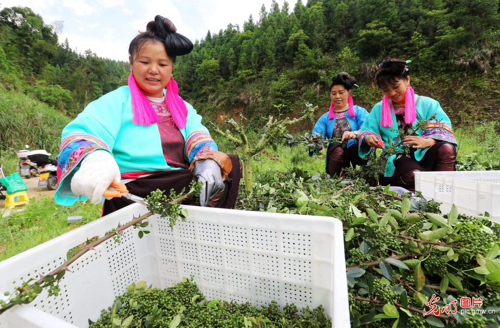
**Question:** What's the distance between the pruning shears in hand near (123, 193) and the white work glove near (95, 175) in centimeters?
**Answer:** Approx. 9.6 cm

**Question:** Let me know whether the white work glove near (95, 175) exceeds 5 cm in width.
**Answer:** Yes

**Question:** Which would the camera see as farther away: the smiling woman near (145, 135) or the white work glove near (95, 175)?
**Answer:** The smiling woman

